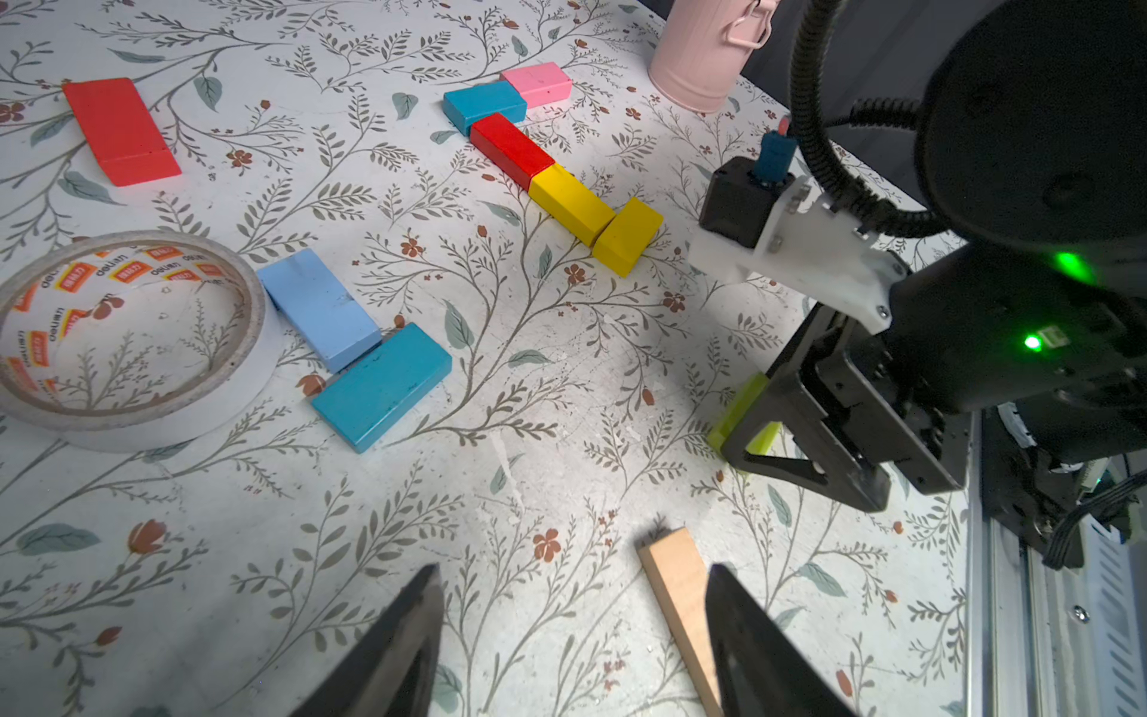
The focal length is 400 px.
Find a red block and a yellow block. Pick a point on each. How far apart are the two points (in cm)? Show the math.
Red block: pixel (511, 150), depth ~ 29.5 cm
Yellow block: pixel (559, 192), depth ~ 29.0 cm
Gap across the image ~ 4.7 cm
Depth gap = 29.5 - 29.0 = 0.5 cm
Total distance = sqrt(gap across the image**2 + depth gap**2) = sqrt(4.7**2 + 0.5**2) = 4.7 cm
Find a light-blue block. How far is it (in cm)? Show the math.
Pixel: (312, 297)
Edges: (282, 260), (359, 356)
Span in pixels = sqrt((359 - 282)**2 + (356 - 260)**2) = 123 px
True span ~ 6.3 cm
Depth = focal length * true span / span in pixels = 400 * 6.3 / 123 = 20.5 cm
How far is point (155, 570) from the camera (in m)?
0.153
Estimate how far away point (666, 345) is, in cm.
27.4
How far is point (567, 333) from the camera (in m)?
0.255
